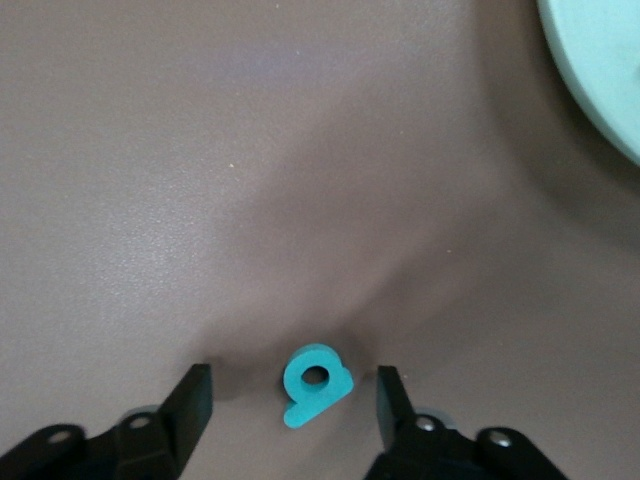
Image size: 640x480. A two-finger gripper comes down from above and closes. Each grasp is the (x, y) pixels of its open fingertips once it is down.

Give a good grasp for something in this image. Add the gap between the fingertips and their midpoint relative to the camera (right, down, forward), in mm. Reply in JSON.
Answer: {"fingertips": [[272, 334], [341, 422]], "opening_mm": 47, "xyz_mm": [-6, 56, 157]}

